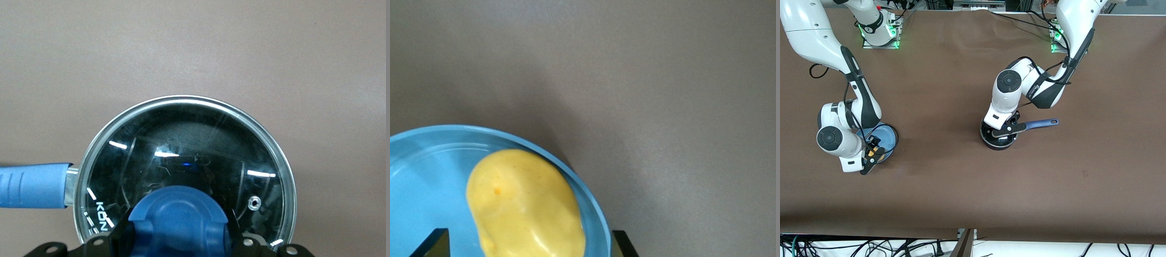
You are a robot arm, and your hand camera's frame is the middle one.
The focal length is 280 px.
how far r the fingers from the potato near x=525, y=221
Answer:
2.4 centimeters
